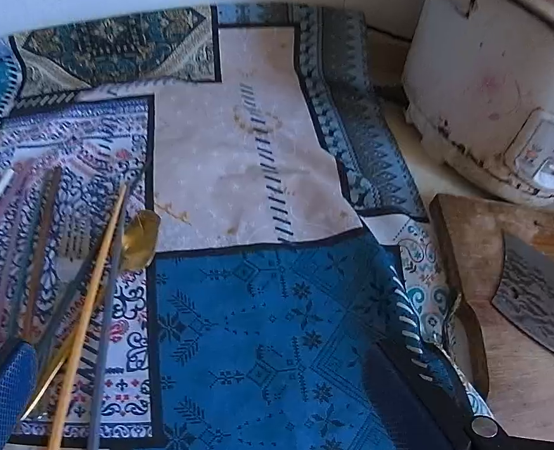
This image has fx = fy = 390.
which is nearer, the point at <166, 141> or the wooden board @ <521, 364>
The wooden board @ <521, 364>

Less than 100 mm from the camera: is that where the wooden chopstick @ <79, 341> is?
No

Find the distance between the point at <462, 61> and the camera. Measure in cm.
30.0 cm

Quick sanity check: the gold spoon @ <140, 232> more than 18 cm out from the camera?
Yes

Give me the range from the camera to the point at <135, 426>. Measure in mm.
204 mm

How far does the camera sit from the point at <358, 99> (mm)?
419 mm

